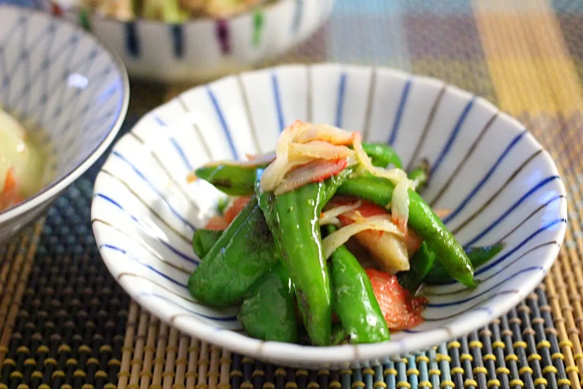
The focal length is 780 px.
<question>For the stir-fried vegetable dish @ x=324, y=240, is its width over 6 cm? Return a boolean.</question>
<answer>True</answer>
